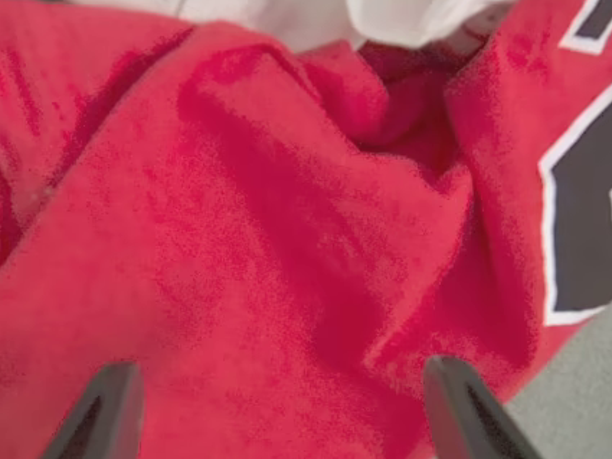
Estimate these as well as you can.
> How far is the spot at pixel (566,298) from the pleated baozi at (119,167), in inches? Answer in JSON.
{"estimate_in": null}
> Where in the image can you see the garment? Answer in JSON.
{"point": [236, 233]}
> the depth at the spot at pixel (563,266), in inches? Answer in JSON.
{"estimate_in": 6.4}
